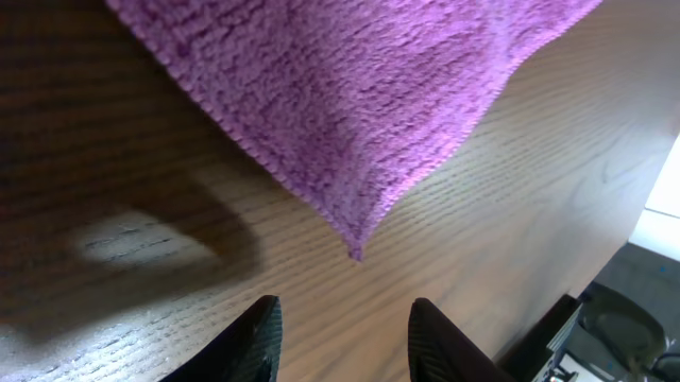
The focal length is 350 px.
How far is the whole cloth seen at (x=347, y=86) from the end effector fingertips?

6.3 cm

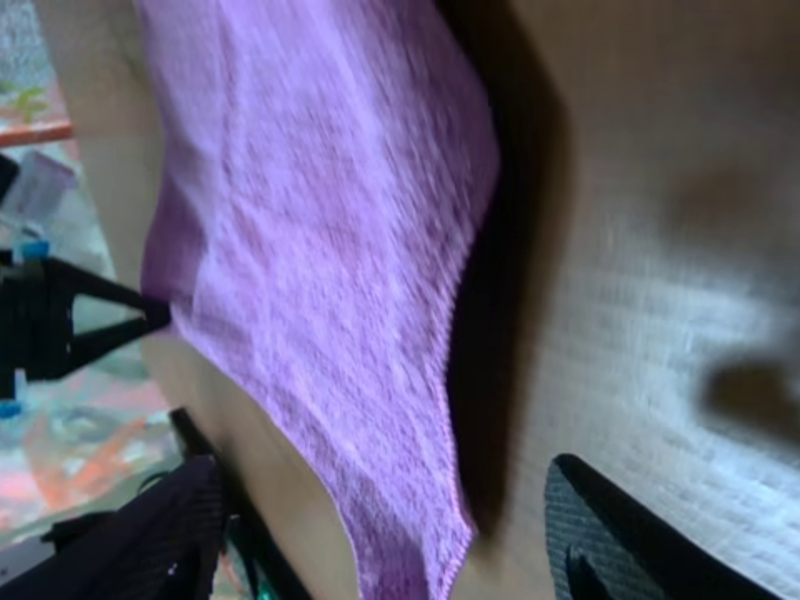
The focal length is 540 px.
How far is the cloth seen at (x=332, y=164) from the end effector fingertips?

11.3 cm

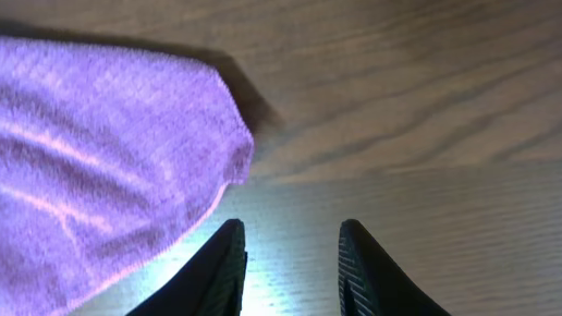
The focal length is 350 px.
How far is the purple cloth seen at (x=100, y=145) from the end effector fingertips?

17.6 cm

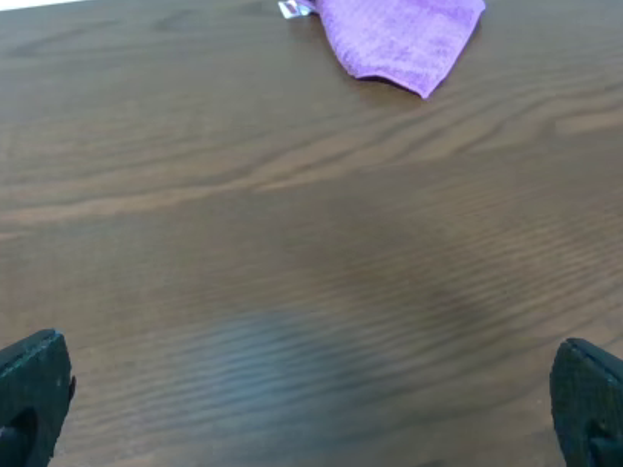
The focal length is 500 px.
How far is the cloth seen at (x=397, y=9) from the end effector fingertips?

44.6 cm

